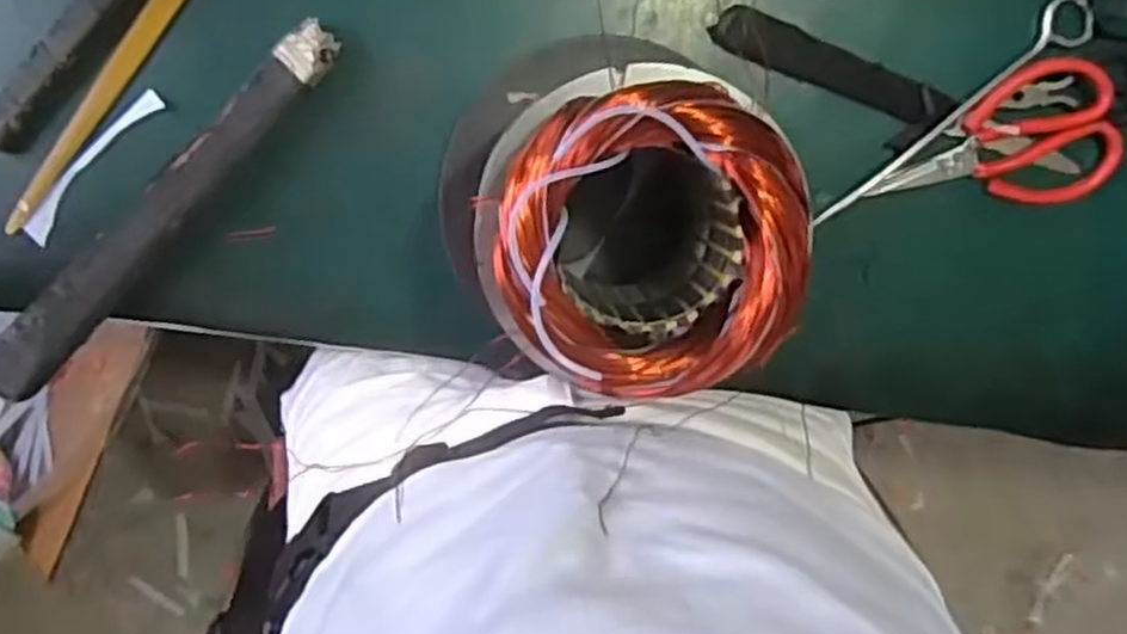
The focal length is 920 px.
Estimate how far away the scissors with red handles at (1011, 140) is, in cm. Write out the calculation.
Endpoints: (867, 198), (1107, 72)
True span ≈ 16.7 cm
Span in the image = sqrt((1107 - 867)^2 + (198 - 72)^2) = 271 px
Depth = focal length * true span / span in the image = 920 * 16.7 / 271 = 56.7 cm
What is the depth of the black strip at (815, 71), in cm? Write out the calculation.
Endpoints: (716, 19), (944, 117)
True span ≈ 15.3 cm
Span in the image = sqrt((944 - 716)^2 + (117 - 19)^2) = 248 px
Depth = focal length * true span / span in the image = 920 * 15.3 / 248 = 56.8 cm
